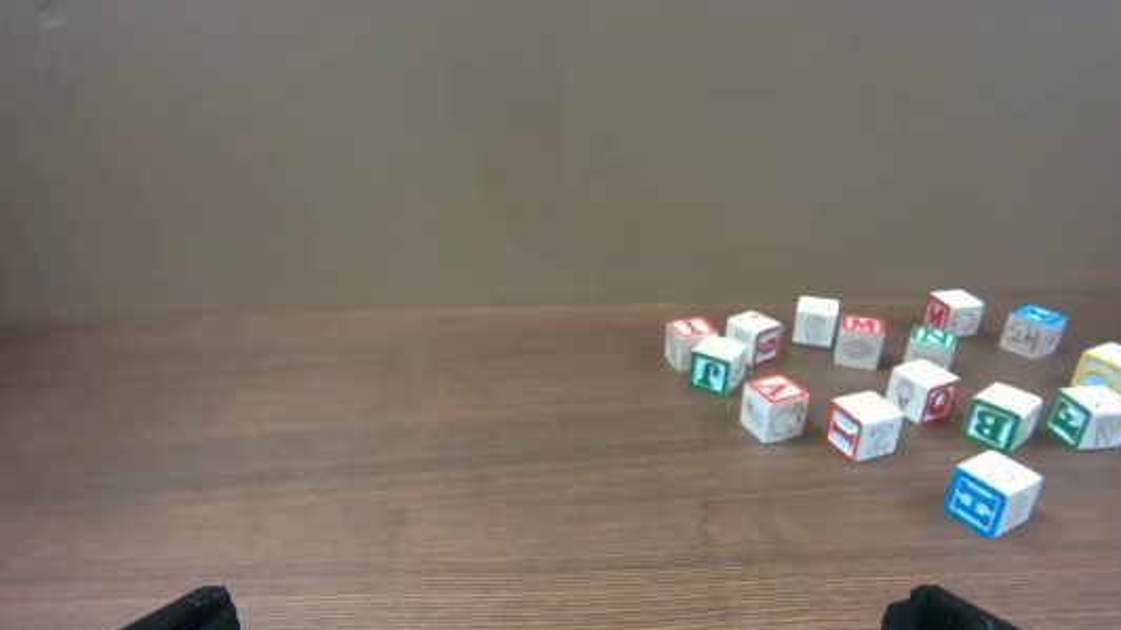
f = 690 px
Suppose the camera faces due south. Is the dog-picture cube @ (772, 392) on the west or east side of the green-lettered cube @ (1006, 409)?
East
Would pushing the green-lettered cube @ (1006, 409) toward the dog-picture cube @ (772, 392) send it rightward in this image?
No
